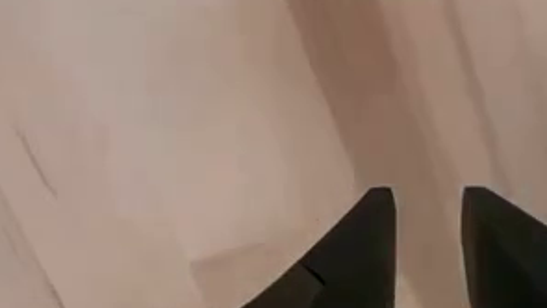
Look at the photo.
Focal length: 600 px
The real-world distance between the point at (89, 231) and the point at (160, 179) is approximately 3.1 centimeters.
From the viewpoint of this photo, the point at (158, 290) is 22.9 centimeters away.
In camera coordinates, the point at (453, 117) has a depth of 20.1 centimeters.
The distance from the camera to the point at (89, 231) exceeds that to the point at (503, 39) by 3.2 centimeters.
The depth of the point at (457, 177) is 20.8 centimeters.
